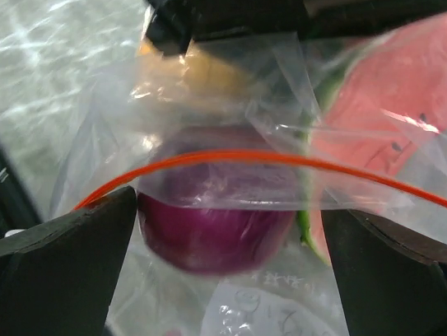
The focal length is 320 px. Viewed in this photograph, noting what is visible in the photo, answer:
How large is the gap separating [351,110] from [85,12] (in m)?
0.186

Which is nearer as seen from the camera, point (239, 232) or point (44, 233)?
point (44, 233)

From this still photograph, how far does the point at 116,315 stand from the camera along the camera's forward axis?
0.198 m

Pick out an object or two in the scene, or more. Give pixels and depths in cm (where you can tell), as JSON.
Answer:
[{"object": "watermelon slice", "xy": [405, 100], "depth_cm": 17.0}, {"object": "orange zip strip", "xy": [298, 160]}]

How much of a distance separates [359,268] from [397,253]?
0.027 metres

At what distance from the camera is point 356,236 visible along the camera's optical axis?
10.5 cm

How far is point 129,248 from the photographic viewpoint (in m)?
0.200

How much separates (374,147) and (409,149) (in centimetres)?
2.0

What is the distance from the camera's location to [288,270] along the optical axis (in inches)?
7.16

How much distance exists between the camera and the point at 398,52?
0.169 metres

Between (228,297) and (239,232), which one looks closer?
(239,232)

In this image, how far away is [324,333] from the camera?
0.176 metres

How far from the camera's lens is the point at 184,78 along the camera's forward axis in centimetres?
19.5

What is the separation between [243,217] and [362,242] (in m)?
0.049

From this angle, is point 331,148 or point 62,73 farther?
point 62,73

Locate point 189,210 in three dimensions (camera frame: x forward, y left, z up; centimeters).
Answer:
(13.4, 1.4, -1.8)

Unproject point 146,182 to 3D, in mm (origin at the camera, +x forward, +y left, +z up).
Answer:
(144, 34, -6)

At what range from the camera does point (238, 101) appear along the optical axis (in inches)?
7.21
